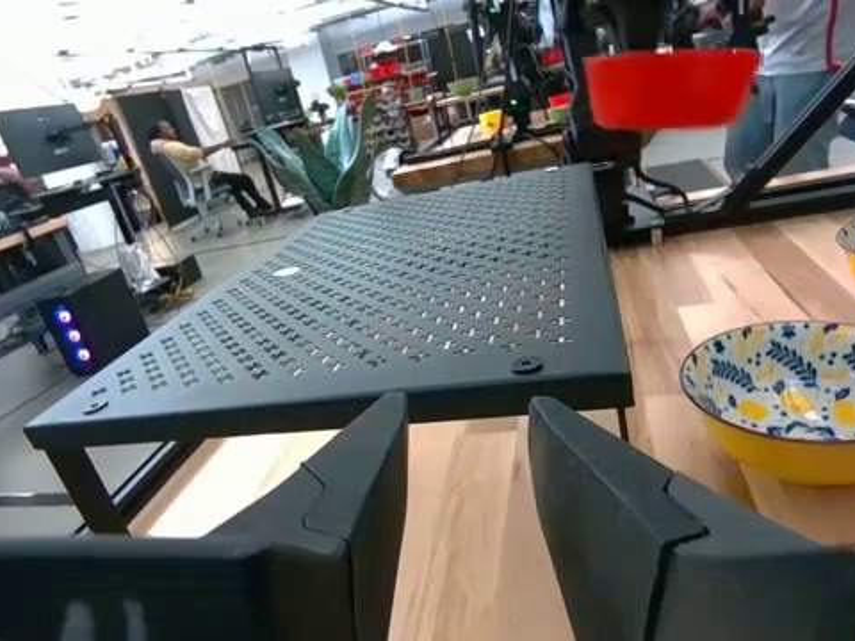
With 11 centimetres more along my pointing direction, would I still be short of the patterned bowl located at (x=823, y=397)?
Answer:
Yes.
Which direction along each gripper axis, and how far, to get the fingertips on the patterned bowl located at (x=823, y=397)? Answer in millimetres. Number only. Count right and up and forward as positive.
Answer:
[+224, -100, +208]
